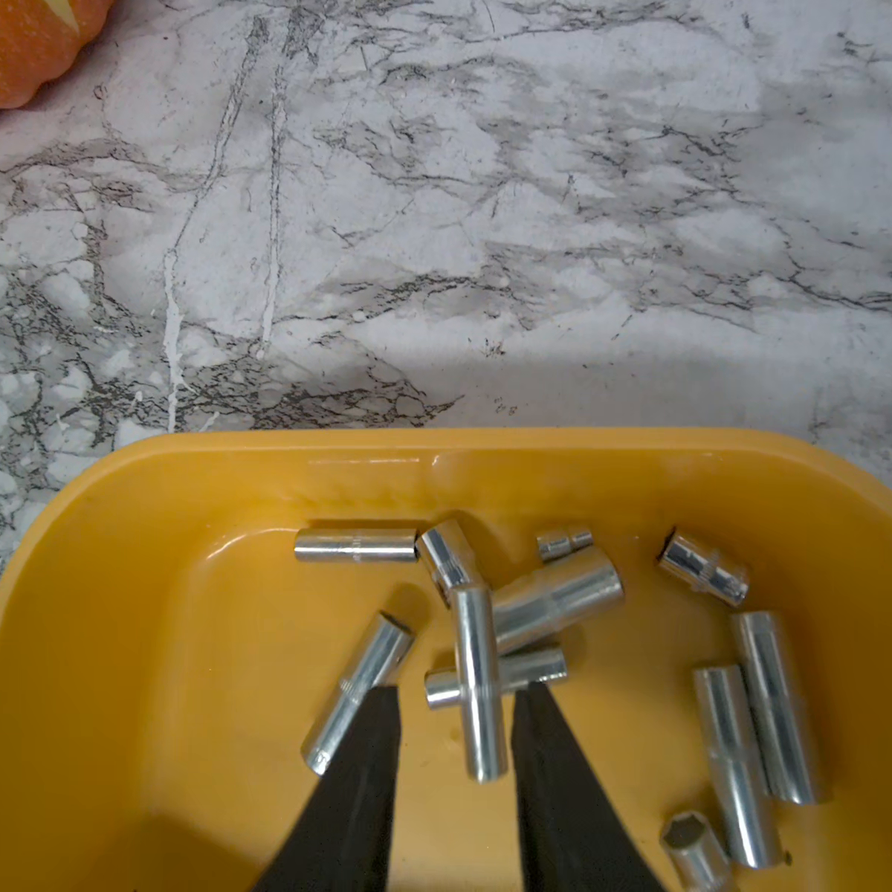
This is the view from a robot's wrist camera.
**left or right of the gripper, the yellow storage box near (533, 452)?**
right

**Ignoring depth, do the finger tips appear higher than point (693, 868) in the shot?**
yes

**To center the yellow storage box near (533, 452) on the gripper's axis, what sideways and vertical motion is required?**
1.9 cm right; 2.6 cm up

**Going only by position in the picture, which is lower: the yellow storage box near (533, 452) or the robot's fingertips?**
the robot's fingertips

